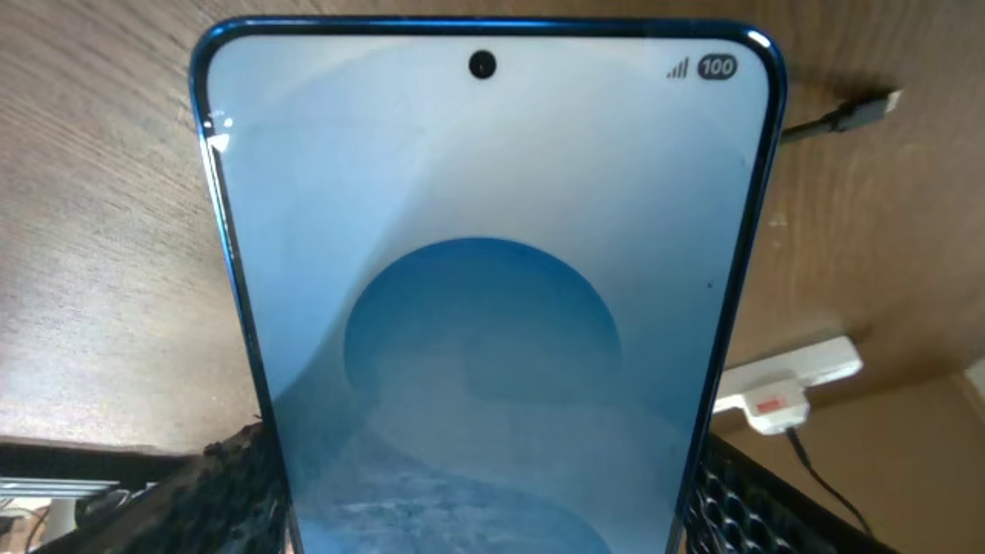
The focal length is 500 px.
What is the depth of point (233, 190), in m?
0.071
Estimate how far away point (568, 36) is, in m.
0.062
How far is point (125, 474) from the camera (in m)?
0.391
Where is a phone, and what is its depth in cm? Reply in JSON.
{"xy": [487, 176], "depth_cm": 6.9}
